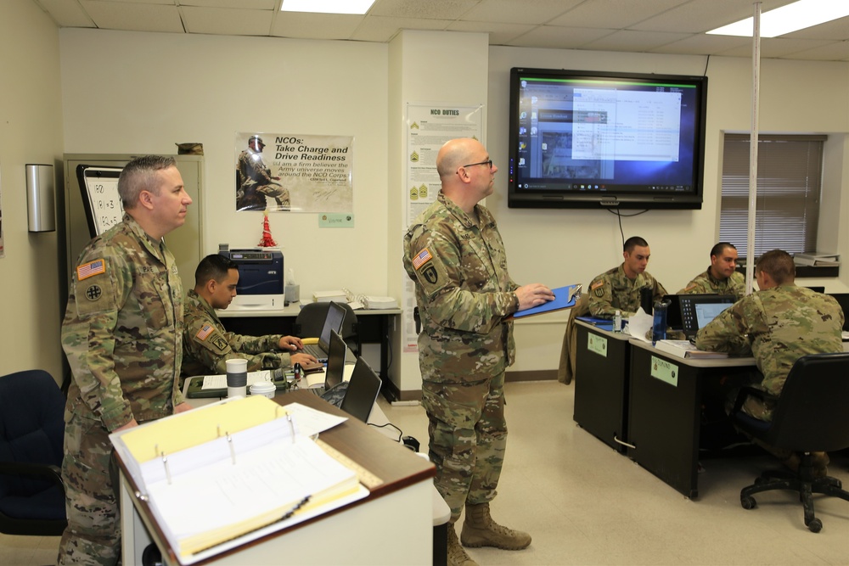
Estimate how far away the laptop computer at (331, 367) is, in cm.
270.3
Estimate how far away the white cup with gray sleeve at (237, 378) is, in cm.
255.9
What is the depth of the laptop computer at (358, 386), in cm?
212.9
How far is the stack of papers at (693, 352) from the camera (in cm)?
361.2
